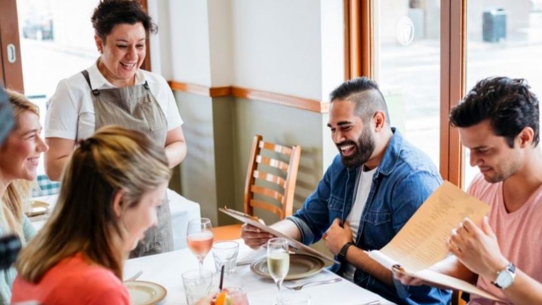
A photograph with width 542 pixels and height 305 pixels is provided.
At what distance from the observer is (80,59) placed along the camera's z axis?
5.00 metres

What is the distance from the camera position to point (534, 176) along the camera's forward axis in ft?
5.79

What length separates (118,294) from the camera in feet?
4.12

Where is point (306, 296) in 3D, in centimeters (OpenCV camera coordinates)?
(9, 38, 174)

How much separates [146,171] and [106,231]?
0.14 m

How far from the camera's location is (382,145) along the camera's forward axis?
230 cm

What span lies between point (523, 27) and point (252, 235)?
53.7 inches

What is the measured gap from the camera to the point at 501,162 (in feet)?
5.76

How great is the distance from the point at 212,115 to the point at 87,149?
315 cm

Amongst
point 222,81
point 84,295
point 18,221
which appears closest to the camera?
point 84,295

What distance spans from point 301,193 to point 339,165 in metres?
1.35

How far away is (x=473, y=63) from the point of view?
9.25 ft

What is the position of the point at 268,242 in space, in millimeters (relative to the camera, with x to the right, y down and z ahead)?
(-6, 247, 1822)

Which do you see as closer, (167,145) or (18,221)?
(18,221)

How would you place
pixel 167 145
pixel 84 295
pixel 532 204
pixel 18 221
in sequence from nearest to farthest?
pixel 84 295
pixel 532 204
pixel 18 221
pixel 167 145

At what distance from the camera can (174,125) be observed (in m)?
2.77

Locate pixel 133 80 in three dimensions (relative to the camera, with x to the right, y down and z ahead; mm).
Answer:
(-553, -290, 2670)

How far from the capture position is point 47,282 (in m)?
1.25

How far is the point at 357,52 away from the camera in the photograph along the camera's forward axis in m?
3.48

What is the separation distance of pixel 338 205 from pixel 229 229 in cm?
159

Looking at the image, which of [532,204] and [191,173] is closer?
[532,204]

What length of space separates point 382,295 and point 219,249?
56 centimetres

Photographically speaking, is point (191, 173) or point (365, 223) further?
point (191, 173)
